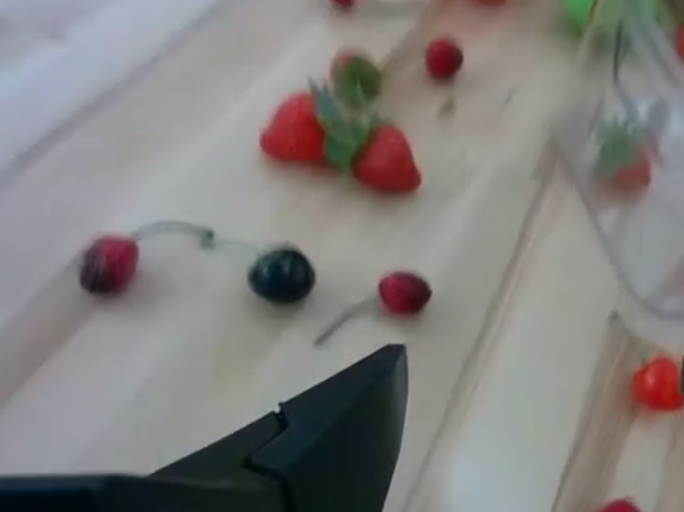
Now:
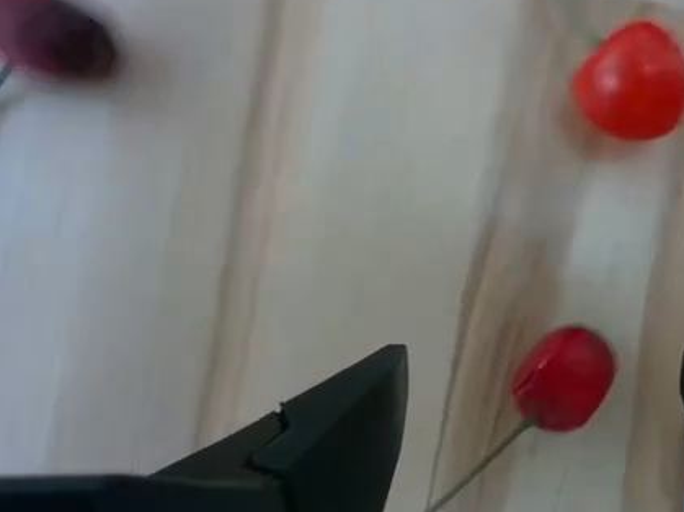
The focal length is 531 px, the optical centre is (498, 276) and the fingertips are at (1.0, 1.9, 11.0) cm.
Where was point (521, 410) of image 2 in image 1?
out of view
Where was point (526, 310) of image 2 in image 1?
[591, 496]
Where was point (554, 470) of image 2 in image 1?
out of view
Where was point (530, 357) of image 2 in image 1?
out of view
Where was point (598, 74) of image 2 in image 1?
[645, 377]
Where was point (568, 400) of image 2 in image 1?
out of view
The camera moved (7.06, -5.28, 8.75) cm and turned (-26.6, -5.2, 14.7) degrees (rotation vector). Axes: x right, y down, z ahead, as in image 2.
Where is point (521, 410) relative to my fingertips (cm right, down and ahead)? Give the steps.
In image 1: out of view, so can't triangulate
Depth by eye ≈ 12.1 cm
Right of the camera = (x - centre x) · depth / focal length = (521 - 498) · 12.1 / 531 = 0.5 cm
Down from the camera = (y - centre y) · depth / focal length = (410 - 276) · 12.1 / 531 = 3.1 cm
Offset = (right, down, depth) - fingertips = (0.5, 3.1, 12.1) - (1.0, 1.9, 11.0) = (-0.5, 1.2, 1.1) cm
Between the fingers? maybe
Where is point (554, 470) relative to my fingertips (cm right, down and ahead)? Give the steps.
In image 1: out of view, so can't triangulate
Depth by eye ≈ 12.9 cm
Right of the camera = (x - centre x) · depth / focal length = (554 - 498) · 12.9 / 531 = 1.4 cm
Down from the camera = (y - centre y) · depth / focal length = (470 - 276) · 12.9 / 531 = 4.7 cm
Offset = (right, down, depth) - fingertips = (1.4, 4.7, 12.9) - (1.0, 1.9, 11.0) = (0.4, 2.8, 1.9) cm
Between the fingers? no
